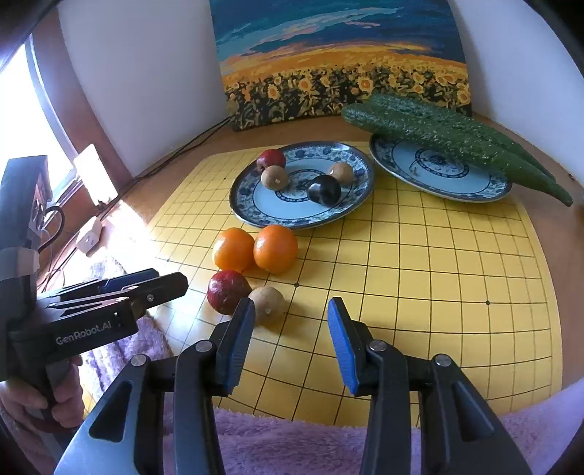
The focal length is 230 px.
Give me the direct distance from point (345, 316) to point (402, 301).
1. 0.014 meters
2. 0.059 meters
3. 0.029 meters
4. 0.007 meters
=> 2. 0.059 meters
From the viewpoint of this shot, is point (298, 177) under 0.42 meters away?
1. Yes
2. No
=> 1. Yes
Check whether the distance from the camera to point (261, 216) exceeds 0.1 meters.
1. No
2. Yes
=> 2. Yes
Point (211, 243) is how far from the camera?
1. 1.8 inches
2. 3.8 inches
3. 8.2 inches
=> 3. 8.2 inches
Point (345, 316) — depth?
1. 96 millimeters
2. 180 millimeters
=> 1. 96 millimeters
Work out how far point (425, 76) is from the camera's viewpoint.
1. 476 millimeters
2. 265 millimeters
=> 2. 265 millimeters
